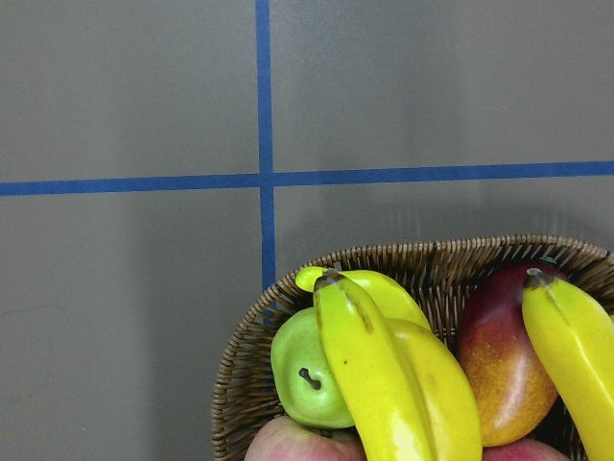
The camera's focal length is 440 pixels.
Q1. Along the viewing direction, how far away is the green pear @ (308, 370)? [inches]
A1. 9.1

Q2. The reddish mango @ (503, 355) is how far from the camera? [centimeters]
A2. 25.7

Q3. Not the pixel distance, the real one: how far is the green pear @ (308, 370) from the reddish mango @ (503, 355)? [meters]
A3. 0.116

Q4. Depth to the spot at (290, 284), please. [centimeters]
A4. 28.6

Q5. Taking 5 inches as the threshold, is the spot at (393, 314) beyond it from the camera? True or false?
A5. True

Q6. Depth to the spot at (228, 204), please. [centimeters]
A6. 32.9

